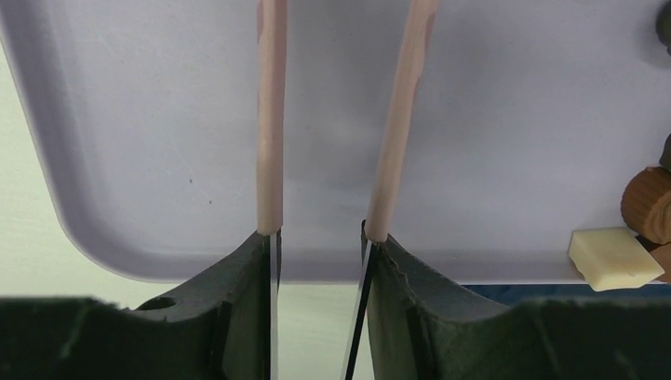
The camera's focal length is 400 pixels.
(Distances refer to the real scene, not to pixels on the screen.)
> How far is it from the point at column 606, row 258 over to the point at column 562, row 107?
about 7.5 cm
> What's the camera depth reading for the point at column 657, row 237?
about 18.4 cm
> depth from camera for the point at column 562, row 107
about 15.9 cm
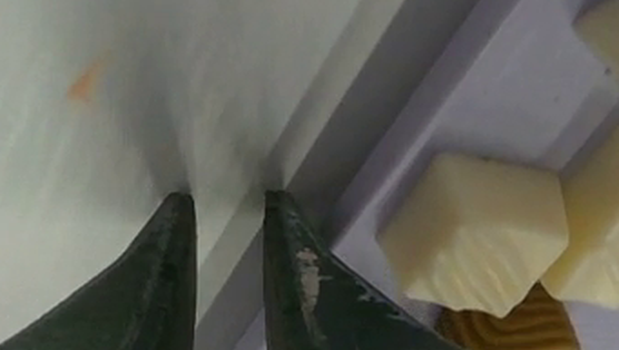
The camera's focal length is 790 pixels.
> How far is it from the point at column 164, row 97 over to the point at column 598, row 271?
about 8.2 cm
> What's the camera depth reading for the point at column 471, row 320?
about 16.0 cm
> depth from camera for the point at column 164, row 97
about 12.8 cm
